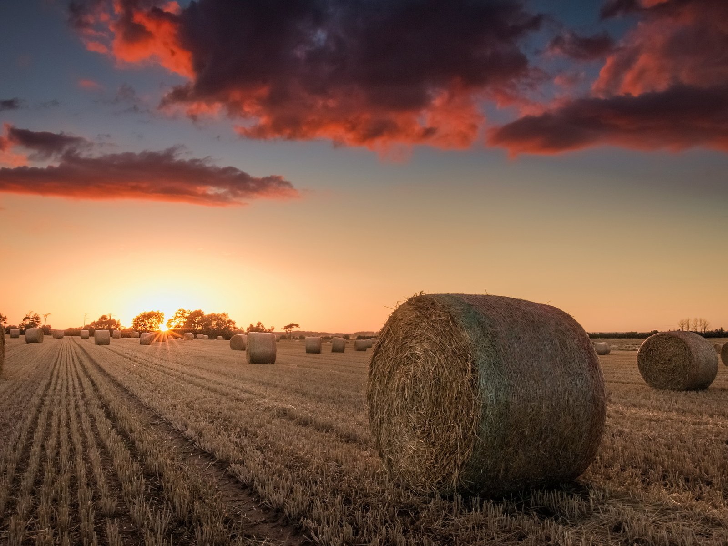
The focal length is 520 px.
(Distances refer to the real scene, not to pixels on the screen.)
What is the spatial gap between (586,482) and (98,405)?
31.8 ft

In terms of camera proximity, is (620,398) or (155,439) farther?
(620,398)

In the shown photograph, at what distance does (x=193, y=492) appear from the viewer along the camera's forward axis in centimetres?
537

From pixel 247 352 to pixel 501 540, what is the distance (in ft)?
72.4

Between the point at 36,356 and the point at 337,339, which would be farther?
the point at 337,339

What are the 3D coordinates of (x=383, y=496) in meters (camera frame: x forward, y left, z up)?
(5.33, -0.20, -2.28)

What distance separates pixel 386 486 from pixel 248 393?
306 inches

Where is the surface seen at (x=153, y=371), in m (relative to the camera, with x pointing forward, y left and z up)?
(18.68, 7.63, -3.60)

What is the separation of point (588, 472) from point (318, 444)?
11.4 feet

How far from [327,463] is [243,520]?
5.55ft

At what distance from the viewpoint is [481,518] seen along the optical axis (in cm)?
474

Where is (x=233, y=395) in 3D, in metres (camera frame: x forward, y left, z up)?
(12.52, 3.16, -2.96)

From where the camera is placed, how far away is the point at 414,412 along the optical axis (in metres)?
6.30

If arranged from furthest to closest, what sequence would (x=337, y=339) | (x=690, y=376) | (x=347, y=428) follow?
(x=337, y=339) → (x=690, y=376) → (x=347, y=428)

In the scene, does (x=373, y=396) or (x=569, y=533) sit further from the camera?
(x=373, y=396)

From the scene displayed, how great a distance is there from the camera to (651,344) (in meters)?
16.0

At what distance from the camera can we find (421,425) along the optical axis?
20.0 feet

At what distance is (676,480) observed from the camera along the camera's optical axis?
5784mm

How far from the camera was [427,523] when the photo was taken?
4.65 metres

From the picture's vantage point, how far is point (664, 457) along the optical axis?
21.5 feet

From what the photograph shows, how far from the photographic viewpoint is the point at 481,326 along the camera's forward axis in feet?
19.0

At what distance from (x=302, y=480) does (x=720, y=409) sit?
9133 millimetres

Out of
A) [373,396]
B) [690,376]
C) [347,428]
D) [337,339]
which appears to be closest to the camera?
[373,396]
